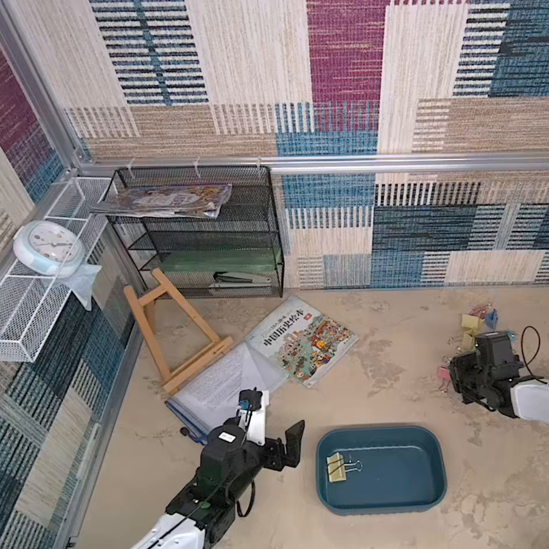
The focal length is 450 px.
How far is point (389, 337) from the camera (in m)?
1.13
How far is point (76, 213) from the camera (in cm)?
91.2
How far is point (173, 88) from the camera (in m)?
0.84
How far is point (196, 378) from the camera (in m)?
1.04
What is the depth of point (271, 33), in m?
0.77
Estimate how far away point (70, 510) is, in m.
0.92
